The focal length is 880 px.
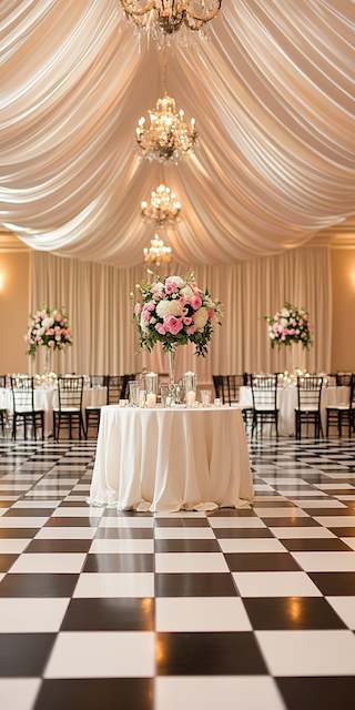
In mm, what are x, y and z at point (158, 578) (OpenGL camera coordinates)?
(-93, -1071, -4223)

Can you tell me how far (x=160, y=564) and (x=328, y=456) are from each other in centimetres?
590

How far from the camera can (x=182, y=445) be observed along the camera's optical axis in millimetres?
6160

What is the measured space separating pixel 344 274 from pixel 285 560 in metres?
13.6

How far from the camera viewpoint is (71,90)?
282 inches

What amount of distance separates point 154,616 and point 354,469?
18.1 feet

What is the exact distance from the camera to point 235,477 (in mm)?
6336

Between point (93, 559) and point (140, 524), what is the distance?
1.11m

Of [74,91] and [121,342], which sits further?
[121,342]

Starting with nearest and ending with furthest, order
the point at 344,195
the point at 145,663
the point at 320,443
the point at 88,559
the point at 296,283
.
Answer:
the point at 145,663 → the point at 88,559 → the point at 344,195 → the point at 320,443 → the point at 296,283

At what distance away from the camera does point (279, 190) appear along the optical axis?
33.0 feet

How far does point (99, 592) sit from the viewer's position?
13.0 ft

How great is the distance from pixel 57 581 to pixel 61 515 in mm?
1908

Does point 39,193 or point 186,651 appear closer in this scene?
point 186,651

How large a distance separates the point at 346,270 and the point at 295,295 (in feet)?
3.80

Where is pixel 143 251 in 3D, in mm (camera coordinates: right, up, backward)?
(-596, 1828, -15531)

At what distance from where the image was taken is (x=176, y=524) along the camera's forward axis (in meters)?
5.70

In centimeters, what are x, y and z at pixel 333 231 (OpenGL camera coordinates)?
(299, 237, -1688)

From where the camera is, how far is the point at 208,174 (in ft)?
36.5

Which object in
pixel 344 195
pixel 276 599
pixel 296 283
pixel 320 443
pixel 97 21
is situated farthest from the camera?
pixel 296 283

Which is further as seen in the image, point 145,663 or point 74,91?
point 74,91

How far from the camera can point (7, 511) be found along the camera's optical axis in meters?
6.18

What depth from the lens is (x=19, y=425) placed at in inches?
525
